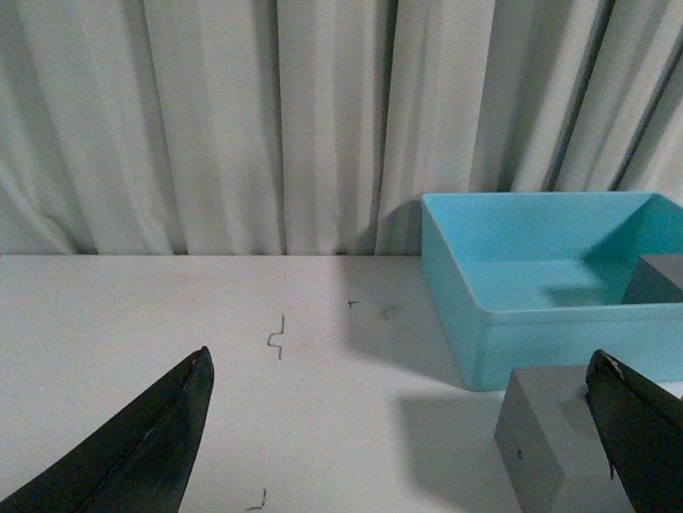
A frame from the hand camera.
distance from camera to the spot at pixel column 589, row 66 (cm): 50.6
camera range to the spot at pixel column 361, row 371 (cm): 45.0
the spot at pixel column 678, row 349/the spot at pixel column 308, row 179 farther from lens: spot at pixel column 308, row 179
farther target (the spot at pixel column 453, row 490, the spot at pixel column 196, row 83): spot at pixel column 196, row 83
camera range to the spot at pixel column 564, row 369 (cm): 33.8
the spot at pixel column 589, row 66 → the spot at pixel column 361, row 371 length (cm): 41.9
